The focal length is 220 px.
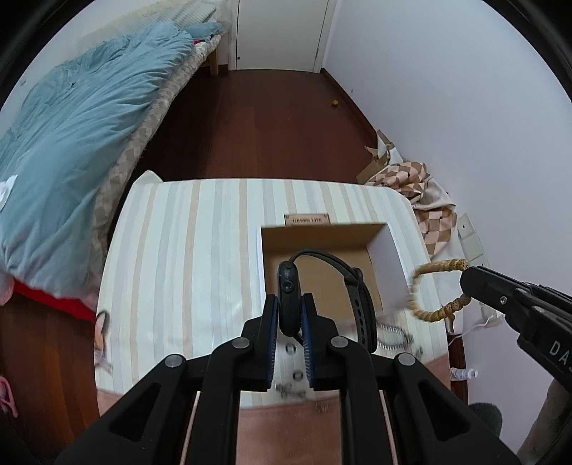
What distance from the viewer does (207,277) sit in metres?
0.29

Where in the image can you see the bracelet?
(429, 315)

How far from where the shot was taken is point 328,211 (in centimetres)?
36.3

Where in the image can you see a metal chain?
[391,336]

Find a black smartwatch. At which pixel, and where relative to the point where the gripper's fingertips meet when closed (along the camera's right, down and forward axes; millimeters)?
[289, 286], offset (1, -14, -26)

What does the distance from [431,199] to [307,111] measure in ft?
3.42

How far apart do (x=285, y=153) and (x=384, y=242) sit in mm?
931

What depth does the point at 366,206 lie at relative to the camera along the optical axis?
38.0 cm

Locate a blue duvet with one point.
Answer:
(72, 143)

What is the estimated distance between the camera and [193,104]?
1251 mm

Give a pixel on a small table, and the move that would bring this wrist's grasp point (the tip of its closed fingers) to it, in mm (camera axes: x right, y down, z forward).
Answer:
[186, 250], offset (-148, -23, 168)

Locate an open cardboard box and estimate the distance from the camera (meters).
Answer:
[352,236], 0.301 meters

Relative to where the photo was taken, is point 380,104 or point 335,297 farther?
point 380,104

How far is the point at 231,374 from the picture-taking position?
61mm

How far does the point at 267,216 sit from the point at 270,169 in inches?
29.21

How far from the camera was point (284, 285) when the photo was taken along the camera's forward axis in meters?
0.10

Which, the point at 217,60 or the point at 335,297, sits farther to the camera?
the point at 217,60

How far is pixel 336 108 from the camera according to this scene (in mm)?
1413

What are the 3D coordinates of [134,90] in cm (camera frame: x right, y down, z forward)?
(-40.7, -40.4, 36.6)

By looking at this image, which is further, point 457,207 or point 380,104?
point 380,104

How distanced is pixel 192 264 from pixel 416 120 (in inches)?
43.73

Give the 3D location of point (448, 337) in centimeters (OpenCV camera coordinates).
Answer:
(67.6, 39.6, 67.7)

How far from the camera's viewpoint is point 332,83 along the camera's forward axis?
5.256ft
